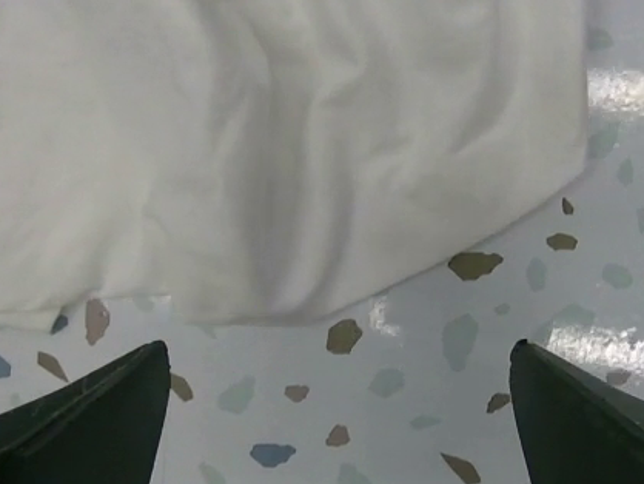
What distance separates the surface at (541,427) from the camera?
12.3 centimetres

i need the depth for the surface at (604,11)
20.0 centimetres

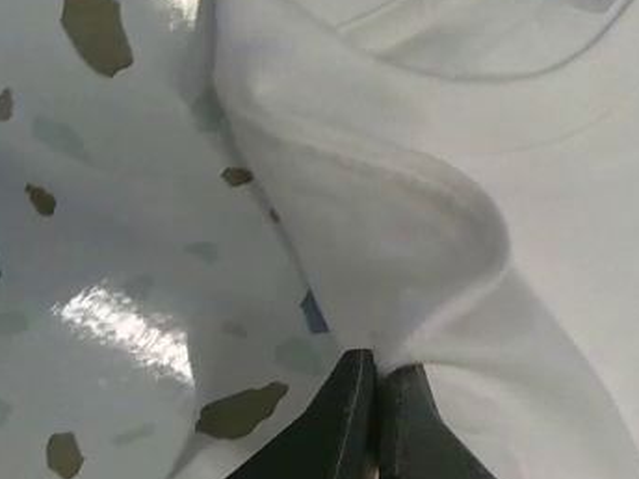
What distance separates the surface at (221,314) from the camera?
19.6 centimetres

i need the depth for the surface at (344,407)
10.8 centimetres

